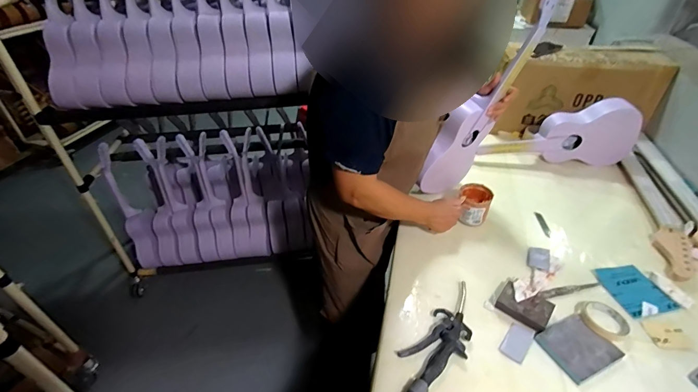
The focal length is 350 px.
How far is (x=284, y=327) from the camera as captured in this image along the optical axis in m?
1.567

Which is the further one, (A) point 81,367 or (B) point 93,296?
(B) point 93,296

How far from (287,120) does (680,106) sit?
140.5 centimetres

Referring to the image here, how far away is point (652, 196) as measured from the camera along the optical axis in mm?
989

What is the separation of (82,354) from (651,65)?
7.029 feet

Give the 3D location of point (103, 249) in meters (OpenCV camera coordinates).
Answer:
(-1.264, 0.278, 1.805)

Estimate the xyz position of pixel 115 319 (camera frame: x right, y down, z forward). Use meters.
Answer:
(-1.060, 0.563, 1.592)

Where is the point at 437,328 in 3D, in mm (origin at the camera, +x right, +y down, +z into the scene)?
(170, 255, 675)

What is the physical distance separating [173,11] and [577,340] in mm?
1369

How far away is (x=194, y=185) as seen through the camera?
1771 millimetres

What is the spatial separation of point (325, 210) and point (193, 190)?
1.163 m

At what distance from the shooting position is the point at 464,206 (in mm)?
896

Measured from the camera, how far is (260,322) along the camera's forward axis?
5.204 ft

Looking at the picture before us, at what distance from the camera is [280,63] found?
1.127 meters

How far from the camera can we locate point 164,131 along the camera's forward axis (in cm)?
158.6

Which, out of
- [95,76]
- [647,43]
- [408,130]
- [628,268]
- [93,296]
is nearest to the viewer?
[408,130]

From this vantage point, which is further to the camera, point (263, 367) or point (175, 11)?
point (263, 367)

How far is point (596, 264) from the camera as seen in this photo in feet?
2.702

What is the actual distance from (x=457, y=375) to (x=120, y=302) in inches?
63.10

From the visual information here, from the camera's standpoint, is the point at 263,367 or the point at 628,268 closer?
the point at 628,268

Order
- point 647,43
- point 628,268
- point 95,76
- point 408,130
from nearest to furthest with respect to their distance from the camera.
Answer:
point 408,130, point 628,268, point 95,76, point 647,43

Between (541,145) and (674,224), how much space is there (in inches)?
15.45

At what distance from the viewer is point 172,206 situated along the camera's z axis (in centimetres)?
154.6
